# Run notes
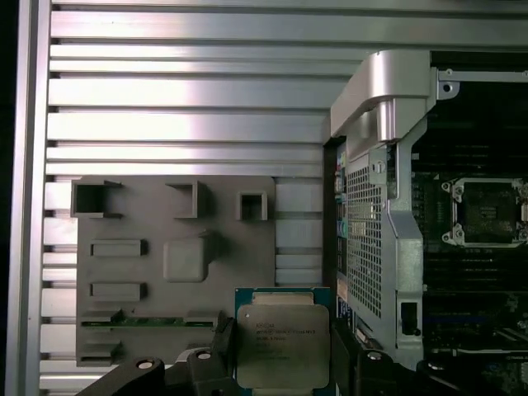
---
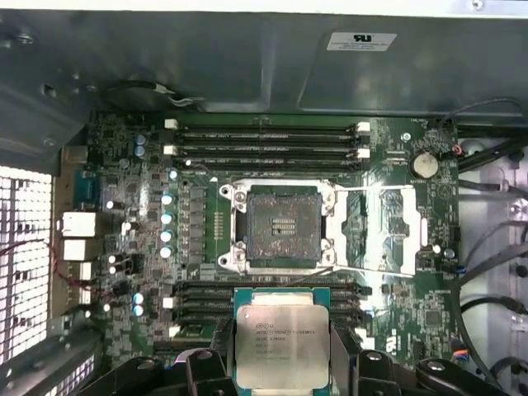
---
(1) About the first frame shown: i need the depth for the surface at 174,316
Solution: It's 0.358 m away.
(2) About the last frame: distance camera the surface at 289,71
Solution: 0.192 m, roughly.
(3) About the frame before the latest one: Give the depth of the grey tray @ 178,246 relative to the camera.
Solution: Close to 0.223 m.
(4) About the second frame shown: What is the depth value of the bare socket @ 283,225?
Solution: The bare socket @ 283,225 sits about 0.260 m away.
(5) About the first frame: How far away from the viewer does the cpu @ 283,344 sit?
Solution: Looks like 0.150 m.
